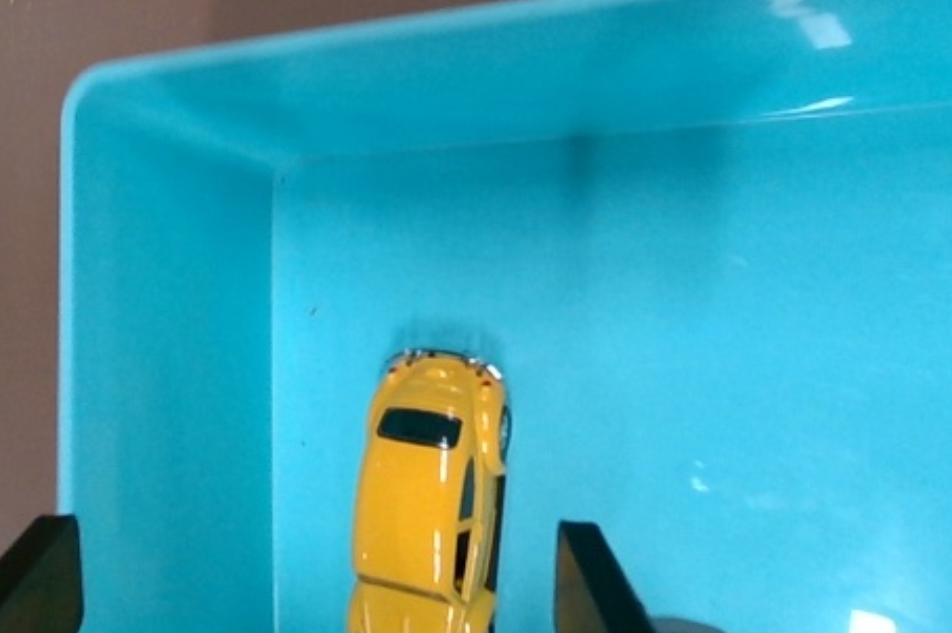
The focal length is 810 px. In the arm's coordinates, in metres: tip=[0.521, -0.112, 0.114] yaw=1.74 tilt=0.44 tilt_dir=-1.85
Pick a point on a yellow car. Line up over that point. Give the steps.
Yellow car: at (430, 476)
Spot straight below the gripper: (456, 459)
Offset right in the image: about -0.007 m
Offset up in the image: about -0.005 m
Image right, in the arm's axes = (cos(yaw), sin(yaw)) = (cos(1.74), sin(1.74)) = (-0.168, 0.986)
Image up, in the arm's axes = (-sin(yaw), cos(yaw)) = (-0.986, -0.168)
Move = offset right * image right + offset up * image up = -0.007 * (-0.168, 0.986) + (-0.005) * (-0.986, -0.168) = (0.006, -0.006) m
Goal = tip + move = (0.521, -0.112) + (0.006, -0.006) = (0.527, -0.118) m
Length of the move = sqrt(0.006^2 + (-0.006)^2) = 0.008 m
Lined up before the move (within 0.02 m)? 0.008 < 0.02, so yes
